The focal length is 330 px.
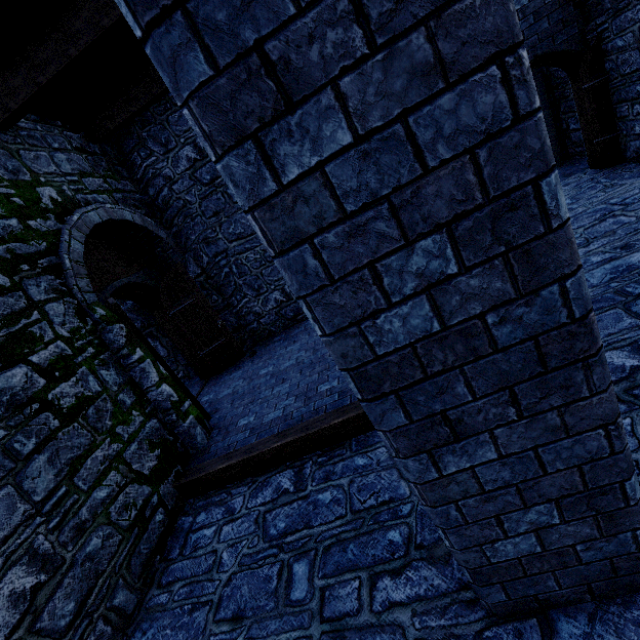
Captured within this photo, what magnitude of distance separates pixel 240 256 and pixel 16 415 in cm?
502

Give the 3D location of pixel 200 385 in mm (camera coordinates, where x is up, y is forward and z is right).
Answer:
(-1589, 7971, -2901)

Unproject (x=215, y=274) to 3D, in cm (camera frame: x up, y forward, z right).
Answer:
(107, 777, -246)

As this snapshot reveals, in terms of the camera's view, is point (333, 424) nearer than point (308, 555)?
No

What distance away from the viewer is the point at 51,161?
5.27 meters

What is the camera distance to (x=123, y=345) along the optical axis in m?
4.75

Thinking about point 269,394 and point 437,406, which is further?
point 269,394

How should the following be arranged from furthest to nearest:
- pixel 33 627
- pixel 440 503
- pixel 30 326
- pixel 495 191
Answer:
pixel 30 326 → pixel 33 627 → pixel 440 503 → pixel 495 191

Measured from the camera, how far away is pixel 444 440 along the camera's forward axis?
1.52 meters

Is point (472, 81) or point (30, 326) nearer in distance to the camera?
point (472, 81)

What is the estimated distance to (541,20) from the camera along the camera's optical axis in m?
6.58

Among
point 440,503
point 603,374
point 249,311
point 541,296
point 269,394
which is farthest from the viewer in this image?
point 249,311

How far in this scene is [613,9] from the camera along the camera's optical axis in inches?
231

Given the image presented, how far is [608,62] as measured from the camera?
643 centimetres

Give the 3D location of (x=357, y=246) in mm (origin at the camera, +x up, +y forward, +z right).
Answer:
(264, 1189, 136)

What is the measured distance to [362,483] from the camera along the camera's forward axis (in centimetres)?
348

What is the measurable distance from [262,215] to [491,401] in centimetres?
122

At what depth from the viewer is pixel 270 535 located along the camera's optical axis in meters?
3.51

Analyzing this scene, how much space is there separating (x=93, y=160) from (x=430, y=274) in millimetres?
7523

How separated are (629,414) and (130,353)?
5.72 m

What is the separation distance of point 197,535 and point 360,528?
2.27m

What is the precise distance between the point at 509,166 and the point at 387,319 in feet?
2.12

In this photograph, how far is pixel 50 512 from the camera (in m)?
3.28
